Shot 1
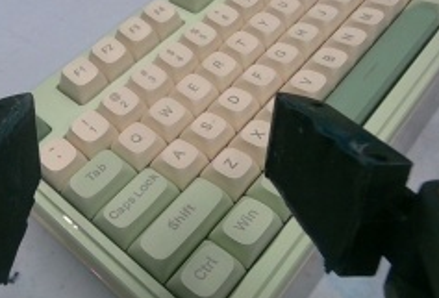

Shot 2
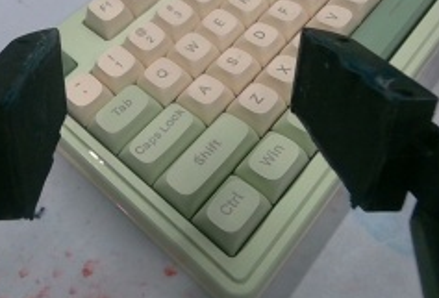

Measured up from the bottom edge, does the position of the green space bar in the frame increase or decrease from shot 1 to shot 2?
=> Increase.
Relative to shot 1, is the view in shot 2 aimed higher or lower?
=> Lower.
